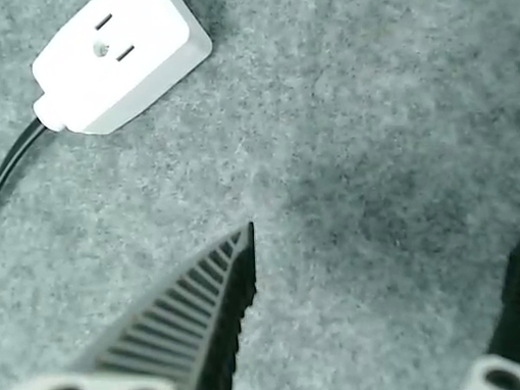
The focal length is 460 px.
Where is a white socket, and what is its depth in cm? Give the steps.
Location: (117, 46)
Edges: (39, 119), (181, 0)
Apparent size = √((181 − 39)² + (119 − 0)²) = 185 px
Actual size ≈ 4.8 cm
Distance = focal length × actual size ÷ apparent size = 460 × 4.8 ÷ 185 = 11.9 cm
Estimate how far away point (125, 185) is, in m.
0.128
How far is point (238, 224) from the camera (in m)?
0.123
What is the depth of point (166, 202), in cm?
12.6
